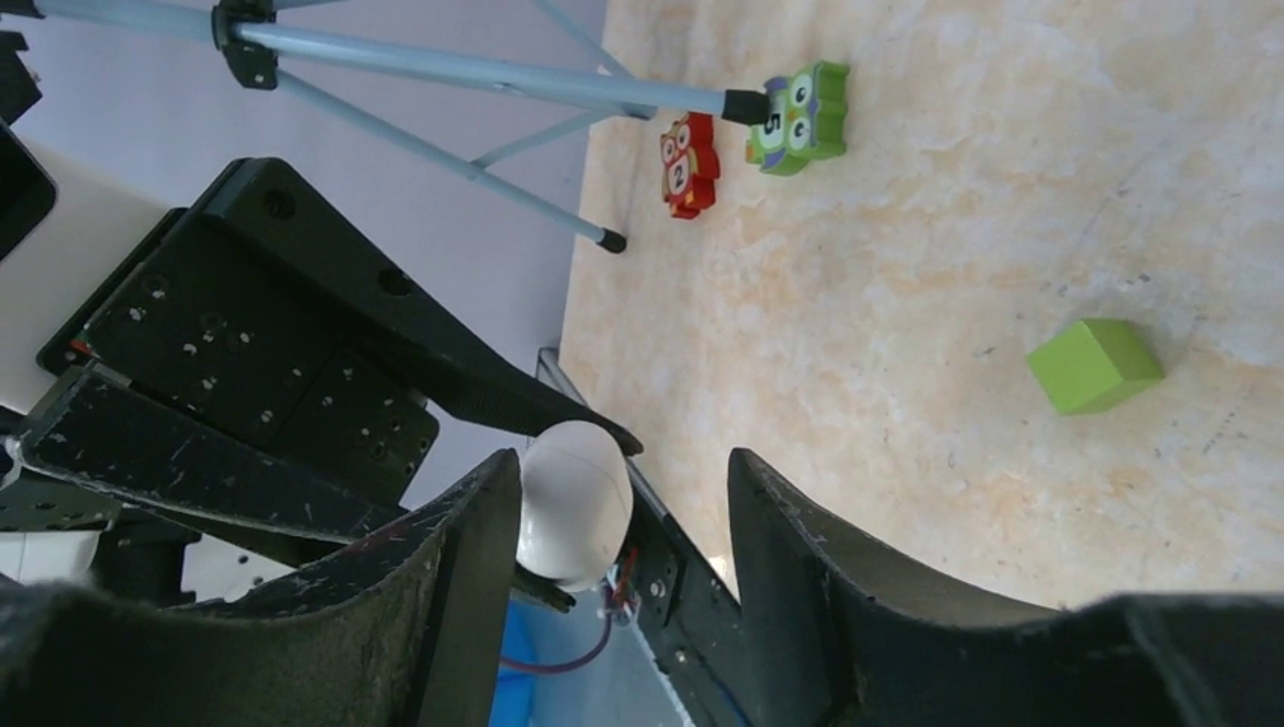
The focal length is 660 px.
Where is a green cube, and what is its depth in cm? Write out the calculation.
Location: (1093, 367)
Endpoints: (1046, 395), (1139, 338)
Apparent size = √((1139 - 1046)² + (395 - 338)²) = 109 px
Actual size ≈ 3.6 cm
Distance = focal length × actual size / apparent size = 660 × 3.6 / 109 = 21.8 cm
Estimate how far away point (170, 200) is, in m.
0.610
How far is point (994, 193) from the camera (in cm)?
27.8
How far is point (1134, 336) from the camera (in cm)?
22.8
